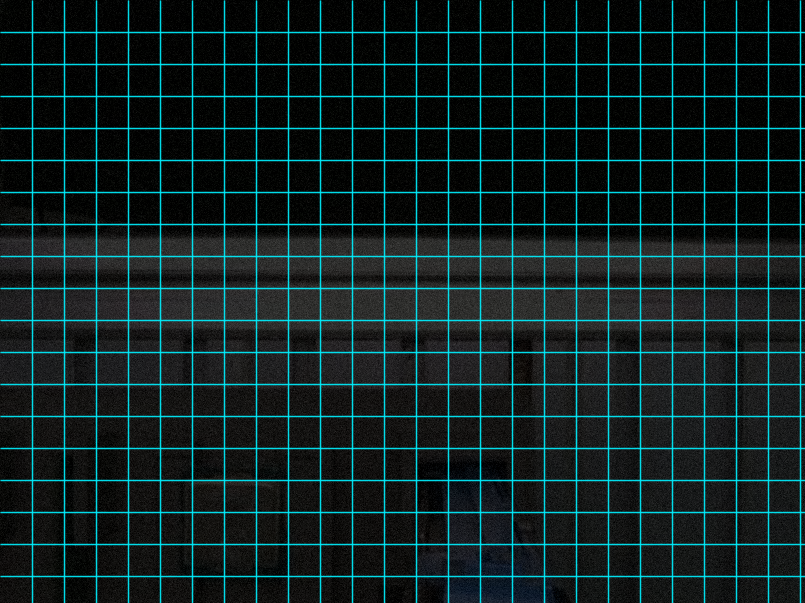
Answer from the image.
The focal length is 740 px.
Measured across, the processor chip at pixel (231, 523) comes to 3.6 cm.
